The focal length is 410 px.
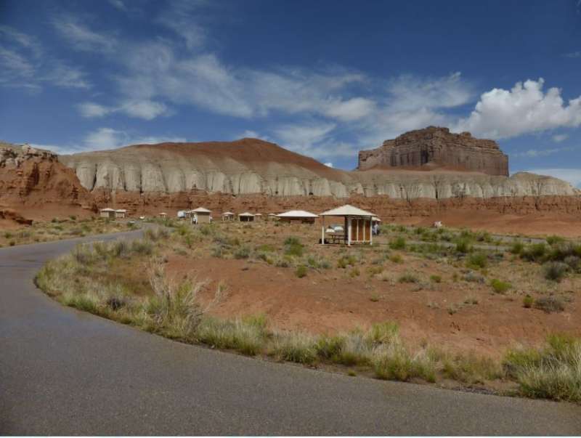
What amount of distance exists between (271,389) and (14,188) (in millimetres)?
54758

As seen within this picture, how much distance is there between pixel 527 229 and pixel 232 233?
36.4m

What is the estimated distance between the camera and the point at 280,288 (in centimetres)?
1271

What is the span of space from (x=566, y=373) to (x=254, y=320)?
14.7ft

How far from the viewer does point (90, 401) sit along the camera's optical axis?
11.8ft

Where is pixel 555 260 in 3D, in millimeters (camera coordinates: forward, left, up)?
(18688, -12010, -1878)

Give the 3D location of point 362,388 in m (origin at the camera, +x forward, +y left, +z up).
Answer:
(4.13, -0.73, -1.71)

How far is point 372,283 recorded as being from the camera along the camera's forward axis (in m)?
13.9

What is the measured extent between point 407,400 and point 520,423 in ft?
3.02

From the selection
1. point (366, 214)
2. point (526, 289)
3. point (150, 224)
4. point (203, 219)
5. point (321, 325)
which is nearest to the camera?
point (321, 325)

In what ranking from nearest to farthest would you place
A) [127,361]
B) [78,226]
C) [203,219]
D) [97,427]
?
1. [97,427]
2. [127,361]
3. [78,226]
4. [203,219]

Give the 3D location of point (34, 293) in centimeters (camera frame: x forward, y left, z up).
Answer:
(895, 556, -161)

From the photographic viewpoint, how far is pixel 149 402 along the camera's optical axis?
3.62m

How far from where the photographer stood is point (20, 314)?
6926 mm

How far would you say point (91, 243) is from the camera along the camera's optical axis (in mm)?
18062

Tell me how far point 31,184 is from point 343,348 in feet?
184

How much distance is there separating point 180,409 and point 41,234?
28570 millimetres

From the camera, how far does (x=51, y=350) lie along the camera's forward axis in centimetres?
505

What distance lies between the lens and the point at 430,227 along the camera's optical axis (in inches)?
2371

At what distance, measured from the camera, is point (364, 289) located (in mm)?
12961

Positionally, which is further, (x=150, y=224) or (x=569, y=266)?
(x=150, y=224)

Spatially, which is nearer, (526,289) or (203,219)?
(526,289)

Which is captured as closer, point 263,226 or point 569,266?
point 569,266
